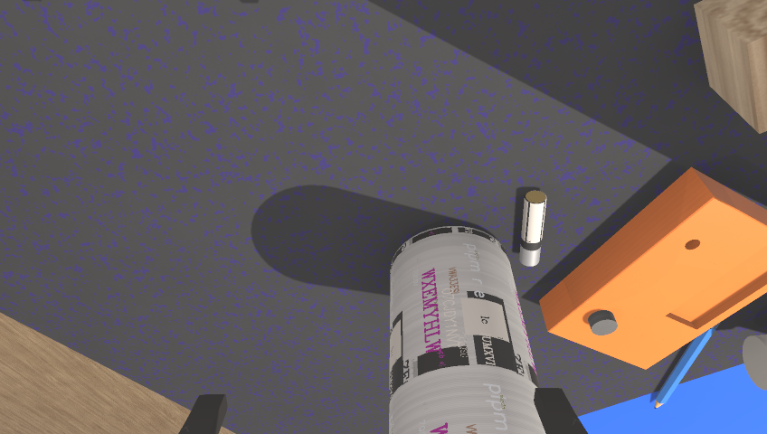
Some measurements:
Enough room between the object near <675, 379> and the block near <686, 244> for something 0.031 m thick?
No.
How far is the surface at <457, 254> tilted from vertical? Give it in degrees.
0°.
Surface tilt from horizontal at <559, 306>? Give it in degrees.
90°.
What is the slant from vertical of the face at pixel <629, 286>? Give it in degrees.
90°.
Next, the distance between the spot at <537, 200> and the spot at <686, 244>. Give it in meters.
0.076 m.
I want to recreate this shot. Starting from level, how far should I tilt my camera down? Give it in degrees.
50°.
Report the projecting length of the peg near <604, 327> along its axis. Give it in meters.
0.007 m.
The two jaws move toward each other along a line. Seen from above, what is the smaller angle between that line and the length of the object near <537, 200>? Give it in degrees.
84°.
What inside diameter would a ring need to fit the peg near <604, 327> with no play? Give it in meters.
0.014 m.
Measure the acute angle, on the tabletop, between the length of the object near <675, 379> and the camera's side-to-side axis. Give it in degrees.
90°.
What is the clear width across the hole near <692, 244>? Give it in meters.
0.007 m.
